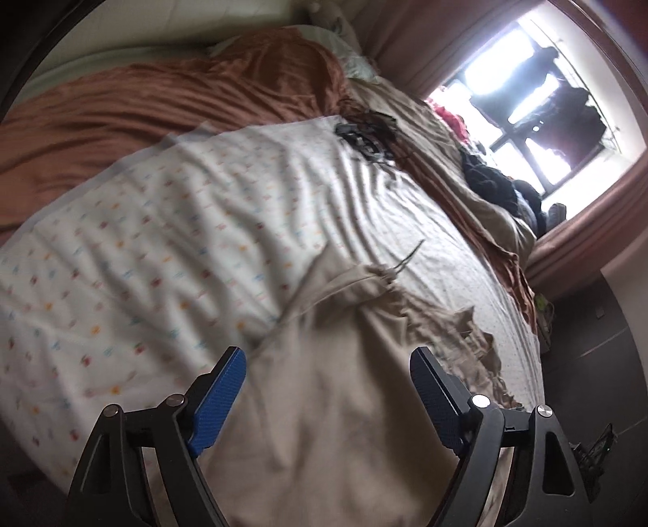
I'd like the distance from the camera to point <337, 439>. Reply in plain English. 17.1 cm.
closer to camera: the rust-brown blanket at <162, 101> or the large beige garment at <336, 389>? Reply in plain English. It looks like the large beige garment is nearer.
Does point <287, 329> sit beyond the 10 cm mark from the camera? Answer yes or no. Yes
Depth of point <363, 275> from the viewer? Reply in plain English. I'd estimate 25.4 cm.
